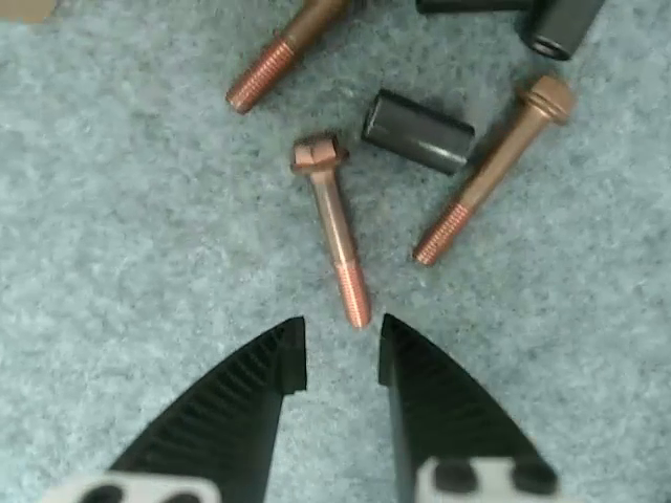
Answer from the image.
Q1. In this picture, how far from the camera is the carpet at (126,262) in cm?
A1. 18.5

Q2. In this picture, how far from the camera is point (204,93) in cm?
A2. 16.4

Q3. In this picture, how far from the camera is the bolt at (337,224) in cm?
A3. 16.9

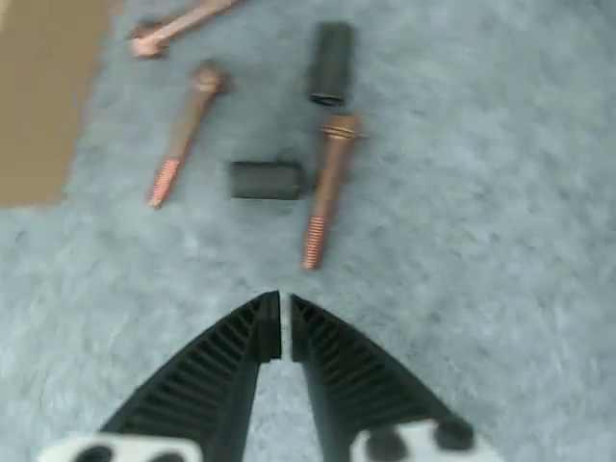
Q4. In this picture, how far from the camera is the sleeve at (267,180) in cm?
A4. 20.5

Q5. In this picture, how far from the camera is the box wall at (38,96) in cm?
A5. 19.7

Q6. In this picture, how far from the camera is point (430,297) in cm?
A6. 21.1

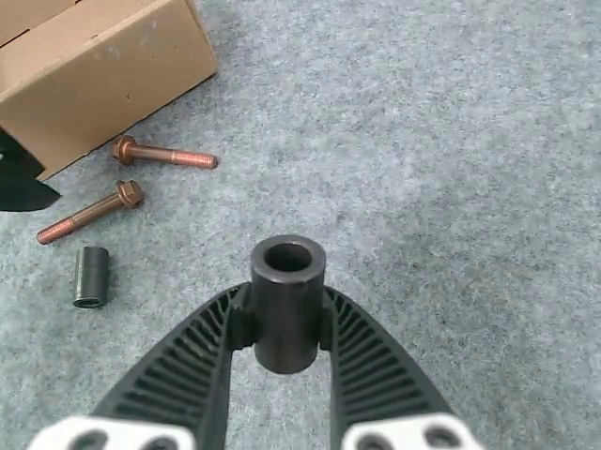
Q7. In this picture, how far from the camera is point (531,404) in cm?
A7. 19.7

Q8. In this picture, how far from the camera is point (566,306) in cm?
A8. 21.4

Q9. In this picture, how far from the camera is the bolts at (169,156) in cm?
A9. 29.0

